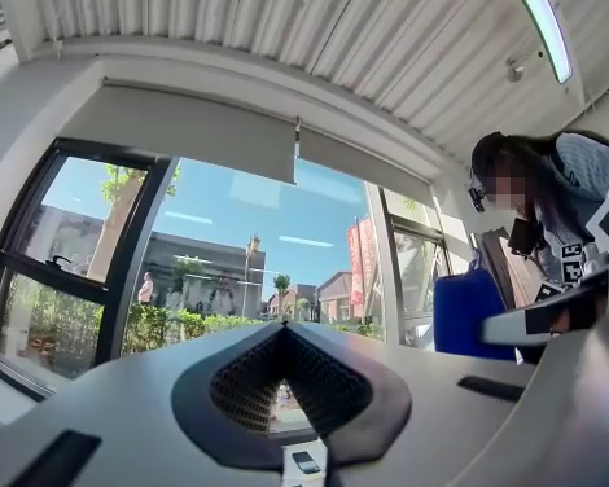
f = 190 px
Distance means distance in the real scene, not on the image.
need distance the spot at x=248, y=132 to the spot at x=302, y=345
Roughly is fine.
approximately 1.5 meters
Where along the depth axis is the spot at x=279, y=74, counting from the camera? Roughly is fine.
approximately 1.2 meters
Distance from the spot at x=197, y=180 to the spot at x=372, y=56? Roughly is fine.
approximately 1.8 meters
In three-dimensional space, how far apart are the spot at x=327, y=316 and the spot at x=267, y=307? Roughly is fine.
approximately 0.4 meters
